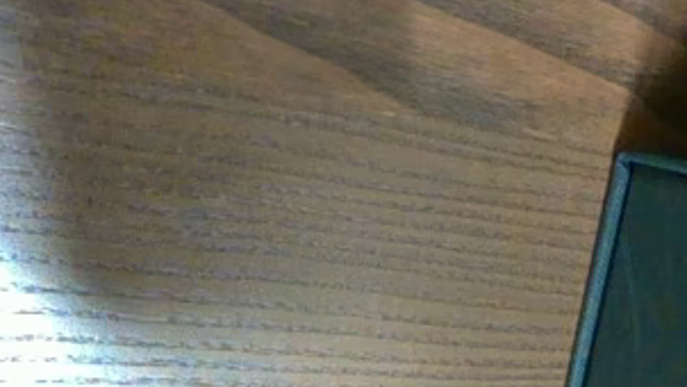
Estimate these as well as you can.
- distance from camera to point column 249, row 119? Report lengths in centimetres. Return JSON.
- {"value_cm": 13.8}
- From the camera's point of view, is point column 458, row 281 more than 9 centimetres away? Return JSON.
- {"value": true}
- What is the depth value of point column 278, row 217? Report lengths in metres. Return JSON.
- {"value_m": 0.143}
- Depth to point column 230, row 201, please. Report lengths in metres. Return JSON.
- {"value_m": 0.140}
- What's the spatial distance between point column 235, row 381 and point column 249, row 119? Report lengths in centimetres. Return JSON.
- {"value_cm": 5.0}
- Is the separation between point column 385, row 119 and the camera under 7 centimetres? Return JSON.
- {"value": false}
